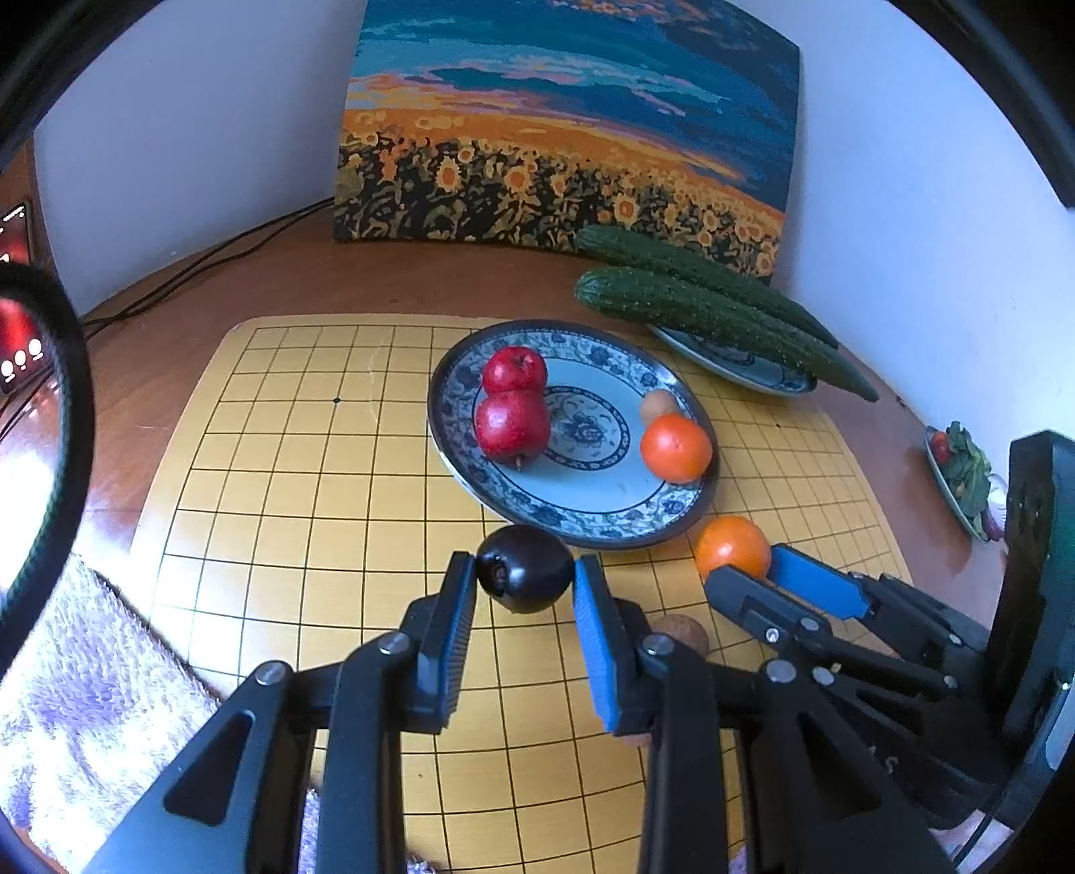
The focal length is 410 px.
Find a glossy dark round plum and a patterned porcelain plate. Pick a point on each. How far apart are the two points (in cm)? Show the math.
Glossy dark round plum: pixel (526, 569), depth ≈ 11.1 cm
Patterned porcelain plate: pixel (537, 501), depth ≈ 17.1 cm
Difference across the image ≈ 1.4 cm
Depth difference = 17.1 - 11.1 = 6.0 cm
Total distance = √(difference across the image² + depth difference²) = √(1.4² + 6.0²) = 6.2 cm
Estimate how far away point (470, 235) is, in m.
0.335
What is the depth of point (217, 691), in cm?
9.8
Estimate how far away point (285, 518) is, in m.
0.148
